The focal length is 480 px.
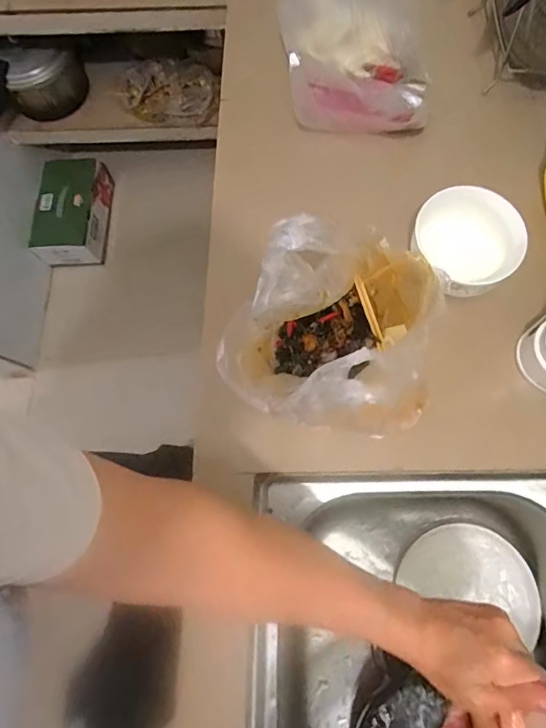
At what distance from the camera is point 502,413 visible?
24.84 inches

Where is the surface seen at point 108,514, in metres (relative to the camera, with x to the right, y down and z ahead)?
(-0.095, 0.086, 0.316)

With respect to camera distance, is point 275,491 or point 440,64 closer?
point 275,491

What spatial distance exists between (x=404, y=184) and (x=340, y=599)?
0.550 metres

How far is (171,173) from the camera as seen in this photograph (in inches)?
68.59

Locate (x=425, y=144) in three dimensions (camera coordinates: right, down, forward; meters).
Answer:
(0.220, -0.315, 0.633)

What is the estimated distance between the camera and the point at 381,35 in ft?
1.897

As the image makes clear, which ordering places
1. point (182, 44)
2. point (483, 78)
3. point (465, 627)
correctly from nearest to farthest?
point (465, 627) → point (483, 78) → point (182, 44)

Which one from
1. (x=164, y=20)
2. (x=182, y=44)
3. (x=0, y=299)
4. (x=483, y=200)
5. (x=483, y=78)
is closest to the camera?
(x=483, y=200)

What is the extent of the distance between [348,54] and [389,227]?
0.842ft

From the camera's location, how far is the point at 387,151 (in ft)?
2.103

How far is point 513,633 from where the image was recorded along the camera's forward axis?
396 mm

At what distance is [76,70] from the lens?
45.93 inches

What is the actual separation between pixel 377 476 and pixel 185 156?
1.508m

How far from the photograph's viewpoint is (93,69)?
4.136ft

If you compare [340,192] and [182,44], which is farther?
[182,44]

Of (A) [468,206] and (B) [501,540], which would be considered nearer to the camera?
(A) [468,206]

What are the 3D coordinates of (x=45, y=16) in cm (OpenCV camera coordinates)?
(-45.9, -71.3, 94.3)

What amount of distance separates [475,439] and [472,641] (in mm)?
298

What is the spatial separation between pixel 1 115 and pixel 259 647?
1281 millimetres

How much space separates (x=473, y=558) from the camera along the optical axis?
649 mm

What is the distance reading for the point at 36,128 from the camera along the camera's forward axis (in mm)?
1291

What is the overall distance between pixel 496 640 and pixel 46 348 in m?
1.355
